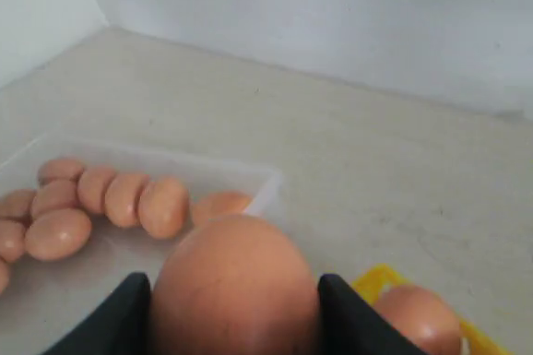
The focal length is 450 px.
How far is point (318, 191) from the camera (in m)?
0.384
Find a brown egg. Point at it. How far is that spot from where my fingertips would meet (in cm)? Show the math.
Where the fingertips would meet: pixel (234, 305), depth ≈ 12.0 cm
Brown egg: pixel (234, 328), depth ≈ 9.5 cm
Forward = object depth - fingertip depth = 9.5 - 12.0 = -2.5 cm
Right of the fingertips ≈ 0.0 cm
Down from the fingertips ≈ -0.2 cm
Distance = √(forward² + right² + down²) = √((-2.5)² + 0.0² + (-0.2)²) = 2.5 cm
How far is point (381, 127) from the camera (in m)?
0.423
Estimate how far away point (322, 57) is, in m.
0.502
